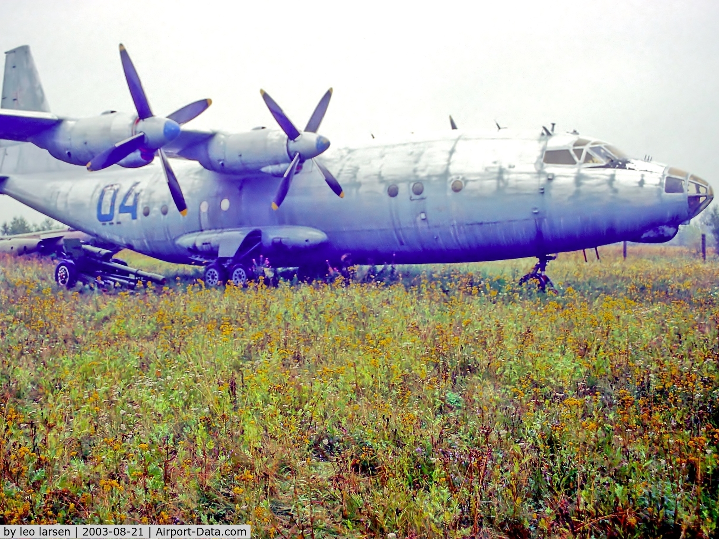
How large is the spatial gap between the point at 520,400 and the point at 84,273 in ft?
47.2

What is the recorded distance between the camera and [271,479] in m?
4.04

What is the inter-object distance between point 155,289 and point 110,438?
1083 cm

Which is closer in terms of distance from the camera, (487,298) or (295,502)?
(295,502)

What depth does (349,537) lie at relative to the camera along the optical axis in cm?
358

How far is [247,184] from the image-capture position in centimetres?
1548

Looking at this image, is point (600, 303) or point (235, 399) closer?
point (235, 399)

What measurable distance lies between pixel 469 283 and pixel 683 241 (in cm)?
3013

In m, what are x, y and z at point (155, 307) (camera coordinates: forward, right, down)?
(10.76, -4.08, 0.76)

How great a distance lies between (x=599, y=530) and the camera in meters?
3.44

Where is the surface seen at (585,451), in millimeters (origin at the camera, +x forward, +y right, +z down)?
(4299, 1750, 1411)

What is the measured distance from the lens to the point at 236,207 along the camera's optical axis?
15498mm

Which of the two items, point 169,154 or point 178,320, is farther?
point 169,154

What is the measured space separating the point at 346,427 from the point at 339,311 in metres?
4.86

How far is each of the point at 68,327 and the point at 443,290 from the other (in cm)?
836

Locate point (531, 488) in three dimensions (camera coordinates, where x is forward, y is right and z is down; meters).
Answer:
(4.02, 1.25, 1.59)

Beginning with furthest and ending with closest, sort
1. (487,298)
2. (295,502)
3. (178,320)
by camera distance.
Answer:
(487,298), (178,320), (295,502)

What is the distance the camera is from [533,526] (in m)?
3.63

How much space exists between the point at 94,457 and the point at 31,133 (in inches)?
482

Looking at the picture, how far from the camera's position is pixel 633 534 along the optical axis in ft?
11.1

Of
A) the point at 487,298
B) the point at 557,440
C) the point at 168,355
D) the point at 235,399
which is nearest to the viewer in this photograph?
the point at 557,440

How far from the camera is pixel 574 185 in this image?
12.0 metres

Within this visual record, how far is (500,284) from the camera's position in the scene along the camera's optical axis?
45.7ft
